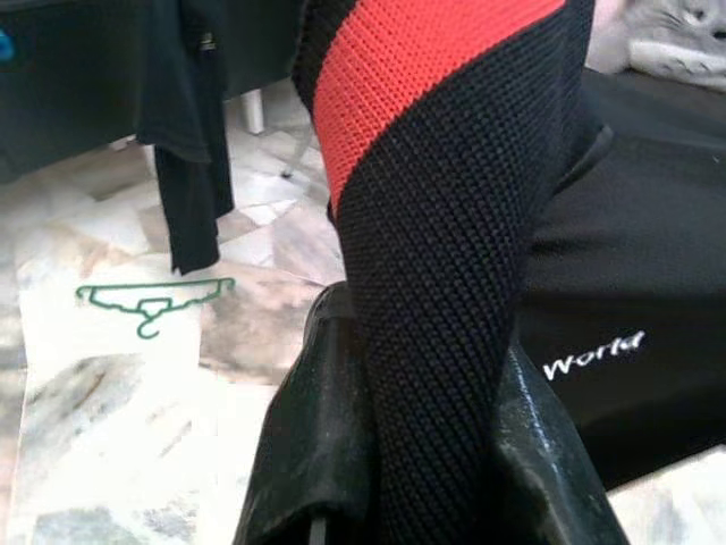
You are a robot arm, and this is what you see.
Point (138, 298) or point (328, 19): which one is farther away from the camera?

point (138, 298)

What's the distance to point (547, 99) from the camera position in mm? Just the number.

61

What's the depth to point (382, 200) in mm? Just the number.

59

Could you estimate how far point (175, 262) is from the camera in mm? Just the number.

1135

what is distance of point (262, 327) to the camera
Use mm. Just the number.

1084

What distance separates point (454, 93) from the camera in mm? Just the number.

57

